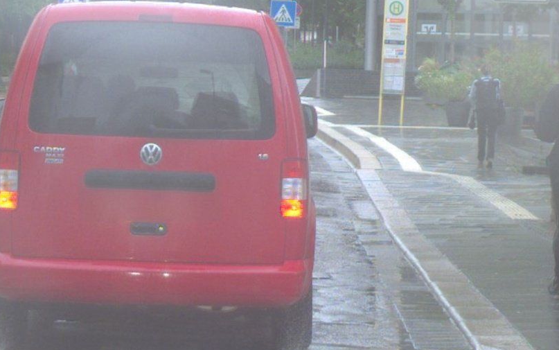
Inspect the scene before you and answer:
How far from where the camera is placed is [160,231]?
1167 cm

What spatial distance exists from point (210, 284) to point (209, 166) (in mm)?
574

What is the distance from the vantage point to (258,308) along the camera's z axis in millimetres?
11614

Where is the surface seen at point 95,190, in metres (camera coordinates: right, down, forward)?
(-0.90, 0.08, 11.65)

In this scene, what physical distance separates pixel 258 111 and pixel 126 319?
1.20 m

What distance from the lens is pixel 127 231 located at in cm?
1163

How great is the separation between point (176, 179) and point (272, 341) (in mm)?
991

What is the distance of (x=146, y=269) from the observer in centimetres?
1163

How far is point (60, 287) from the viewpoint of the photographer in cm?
1156

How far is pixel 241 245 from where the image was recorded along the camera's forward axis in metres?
11.7

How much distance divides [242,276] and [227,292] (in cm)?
12

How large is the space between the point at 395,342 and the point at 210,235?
2211mm

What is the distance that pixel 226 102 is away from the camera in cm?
1165

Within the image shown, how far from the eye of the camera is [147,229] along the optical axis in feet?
38.1

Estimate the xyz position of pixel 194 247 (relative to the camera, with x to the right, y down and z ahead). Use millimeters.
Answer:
(-417, 355, 11645)

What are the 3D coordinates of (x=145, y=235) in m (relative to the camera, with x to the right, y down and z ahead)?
(-0.65, 0.30, 11.61)

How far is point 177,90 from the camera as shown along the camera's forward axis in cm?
1169

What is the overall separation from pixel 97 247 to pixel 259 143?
94cm
